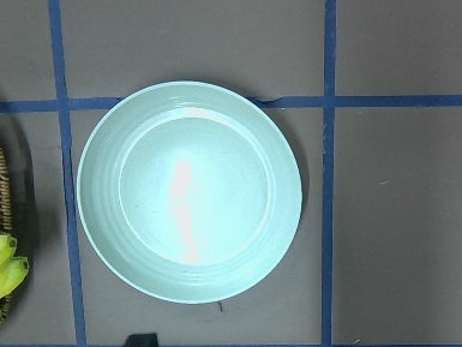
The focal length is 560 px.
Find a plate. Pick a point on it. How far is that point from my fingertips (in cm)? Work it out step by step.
Where the fingertips would meet: pixel (327, 343), depth ≈ 15.9 cm
Plate: pixel (190, 181), depth ≈ 50.8 cm
Ahead = object depth - fingertip depth = 50.8 - 15.9 = 34.9 cm
Right of the fingertips ≈ -9.9 cm
Down from the fingertips ≈ -6.1 cm
Total distance = √(ahead² + right² + down²) = √(34.9² + (-9.9)² + (-6.1)²) = 36.8 cm
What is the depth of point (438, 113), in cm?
49.9
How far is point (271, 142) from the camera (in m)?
0.49
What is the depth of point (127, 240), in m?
0.52
